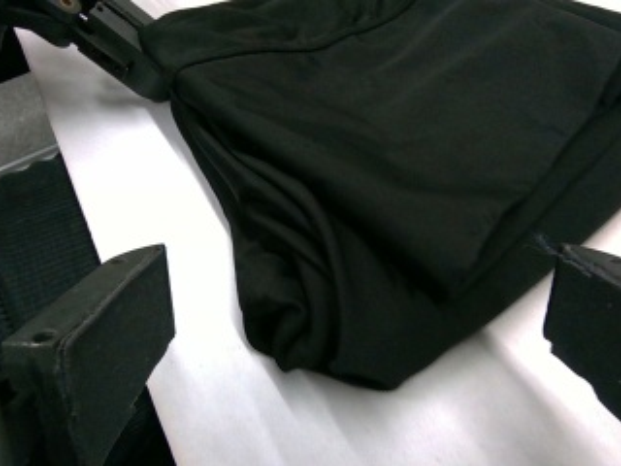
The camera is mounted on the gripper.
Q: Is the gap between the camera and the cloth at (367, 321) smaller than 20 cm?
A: yes
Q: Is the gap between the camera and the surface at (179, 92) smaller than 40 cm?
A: yes
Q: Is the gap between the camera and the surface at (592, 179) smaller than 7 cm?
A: no
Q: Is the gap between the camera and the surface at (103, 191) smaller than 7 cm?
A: no
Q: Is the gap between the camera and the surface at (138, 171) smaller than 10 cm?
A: no
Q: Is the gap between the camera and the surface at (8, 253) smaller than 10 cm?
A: no
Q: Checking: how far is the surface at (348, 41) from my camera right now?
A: 19.7 cm
